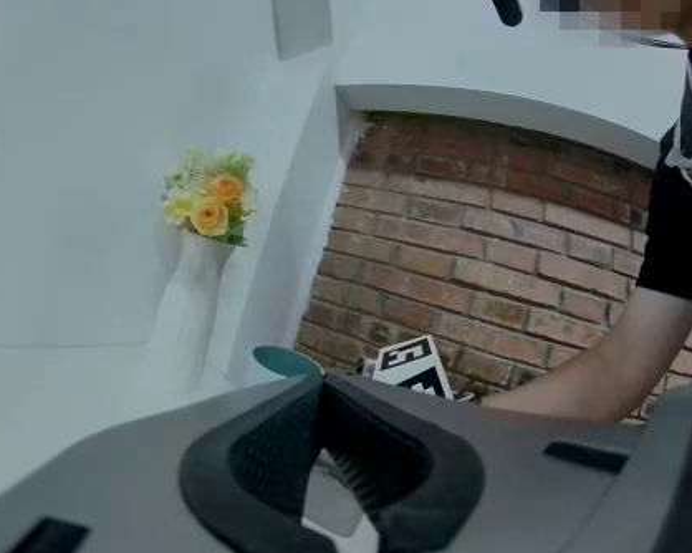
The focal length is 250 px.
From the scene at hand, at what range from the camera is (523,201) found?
0.47 metres

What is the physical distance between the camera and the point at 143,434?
0.171 feet

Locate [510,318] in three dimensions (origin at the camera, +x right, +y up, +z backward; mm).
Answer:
(329, -87, -457)

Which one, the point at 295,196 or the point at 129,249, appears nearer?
the point at 129,249

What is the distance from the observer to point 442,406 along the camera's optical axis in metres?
0.08

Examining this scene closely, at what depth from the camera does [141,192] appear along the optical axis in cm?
30.5

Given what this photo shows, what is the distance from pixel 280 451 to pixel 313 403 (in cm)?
2.4

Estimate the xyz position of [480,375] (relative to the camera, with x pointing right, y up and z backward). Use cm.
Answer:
(27.0, -19.8, -46.0)

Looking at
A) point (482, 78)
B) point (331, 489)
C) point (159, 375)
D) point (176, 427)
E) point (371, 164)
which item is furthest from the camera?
point (371, 164)

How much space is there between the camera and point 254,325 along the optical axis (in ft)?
1.47

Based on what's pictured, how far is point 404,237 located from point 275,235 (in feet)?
0.90

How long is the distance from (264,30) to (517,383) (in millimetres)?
918

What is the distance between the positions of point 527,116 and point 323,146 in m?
0.43

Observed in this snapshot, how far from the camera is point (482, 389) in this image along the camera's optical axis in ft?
1.50

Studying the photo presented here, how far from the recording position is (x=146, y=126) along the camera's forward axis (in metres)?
0.27

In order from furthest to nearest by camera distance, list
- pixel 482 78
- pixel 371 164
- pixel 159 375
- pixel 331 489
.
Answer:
pixel 371 164
pixel 482 78
pixel 159 375
pixel 331 489

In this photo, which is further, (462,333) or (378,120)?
(378,120)

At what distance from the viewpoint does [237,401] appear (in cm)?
8.0

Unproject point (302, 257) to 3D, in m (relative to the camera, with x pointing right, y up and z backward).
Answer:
(-0.096, 0.042, -0.542)

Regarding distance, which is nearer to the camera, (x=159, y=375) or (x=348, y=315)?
(x=159, y=375)

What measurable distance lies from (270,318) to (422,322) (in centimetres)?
31.1

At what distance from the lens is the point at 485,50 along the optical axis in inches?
14.54

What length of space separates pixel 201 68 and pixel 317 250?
0.44m
